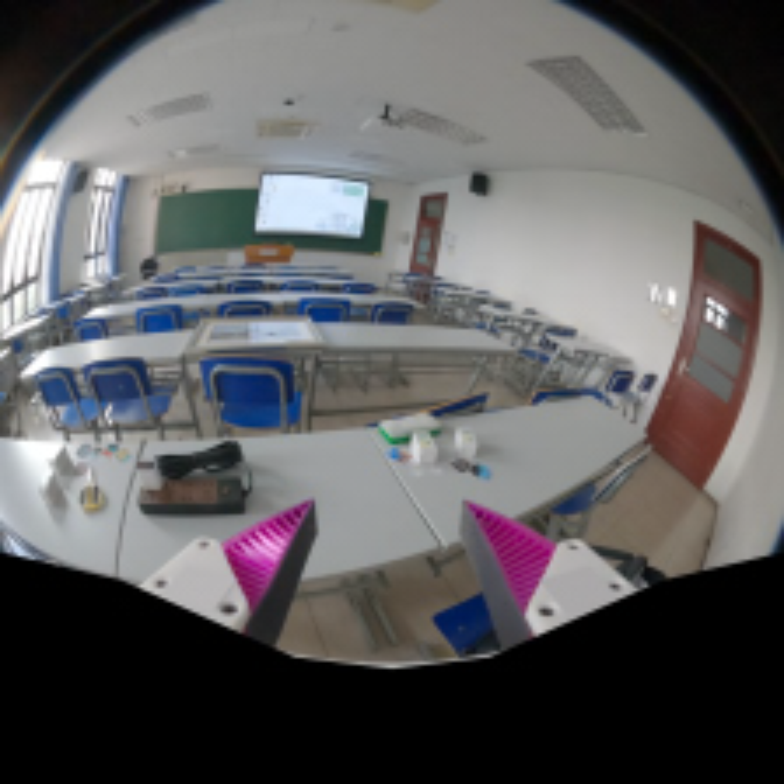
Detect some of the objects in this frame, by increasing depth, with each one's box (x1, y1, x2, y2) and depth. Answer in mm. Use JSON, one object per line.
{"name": "white plastic block", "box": [140, 539, 248, 630], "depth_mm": 66}
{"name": "white desk", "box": [119, 430, 438, 581], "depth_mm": 531}
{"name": "blue chair", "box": [434, 595, 500, 658], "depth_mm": 610}
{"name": "white desk", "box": [388, 399, 644, 546], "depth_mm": 817}
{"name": "blue chair", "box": [200, 357, 301, 434], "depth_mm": 1066}
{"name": "blue chair", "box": [542, 444, 651, 542], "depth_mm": 1083}
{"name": "blue chair", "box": [136, 304, 186, 332], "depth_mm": 1593}
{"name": "blue chair", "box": [217, 301, 273, 318], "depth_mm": 1725}
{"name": "blue chair", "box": [298, 298, 350, 322], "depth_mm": 2059}
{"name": "green chalkboard", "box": [158, 189, 388, 256], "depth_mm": 4685}
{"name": "wooden podium", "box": [245, 245, 294, 266], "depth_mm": 4860}
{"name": "projector screen", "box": [256, 175, 371, 238], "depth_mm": 5646}
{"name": "red wooden door", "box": [410, 192, 448, 276], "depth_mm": 6030}

